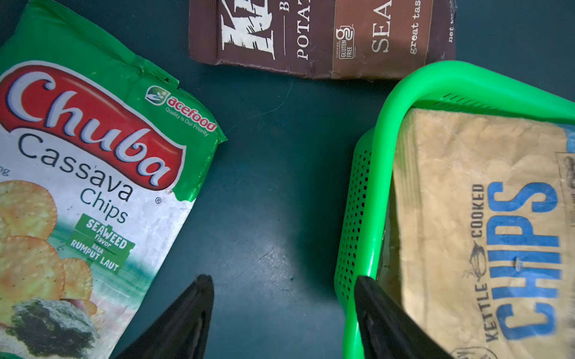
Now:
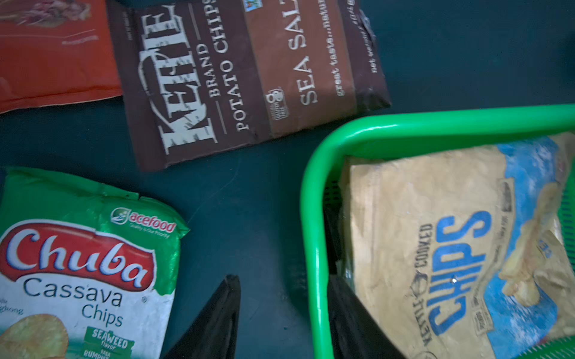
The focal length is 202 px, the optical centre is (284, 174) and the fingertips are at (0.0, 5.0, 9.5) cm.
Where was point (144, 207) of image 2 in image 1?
[184, 97]
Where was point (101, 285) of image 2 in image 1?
[111, 171]
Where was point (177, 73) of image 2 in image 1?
out of view
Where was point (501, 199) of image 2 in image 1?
[566, 174]
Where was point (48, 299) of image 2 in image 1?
[44, 167]
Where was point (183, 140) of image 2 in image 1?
[241, 42]
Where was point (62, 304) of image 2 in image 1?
[59, 178]
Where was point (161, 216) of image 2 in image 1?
[202, 112]
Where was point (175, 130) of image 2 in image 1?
[236, 27]
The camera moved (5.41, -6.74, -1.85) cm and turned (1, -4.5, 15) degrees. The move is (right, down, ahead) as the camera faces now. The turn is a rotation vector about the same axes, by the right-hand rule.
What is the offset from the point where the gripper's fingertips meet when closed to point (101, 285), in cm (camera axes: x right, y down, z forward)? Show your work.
Same point in image 1: (111, 171)
Lens distortion: small, but non-square pixels can throw off triangulation
Estimated depth ≈ 20.0 cm
Right of the camera ≈ -18.2 cm
Down from the camera ≈ 10.4 cm
Offset = (right, down, depth) − fingertips = (-18.2, 10.4, 20.0) − (0.0, 5.0, 9.5) = (-18.2, 5.4, 10.5) cm
Is that point where the fingertips would close? no
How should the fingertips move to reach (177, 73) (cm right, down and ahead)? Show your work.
Same point in image 1: out of view, so can't triangulate
Estimated depth ≈ 21.3 cm
Right of the camera ≈ -11.3 cm
Down from the camera ≈ -10.0 cm
Offset = (right, down, depth) − fingertips = (-11.3, -10.0, 21.3) − (0.0, 5.0, 9.5) = (-11.3, -15.0, 11.8) cm
Is that point where the fingertips would close? no
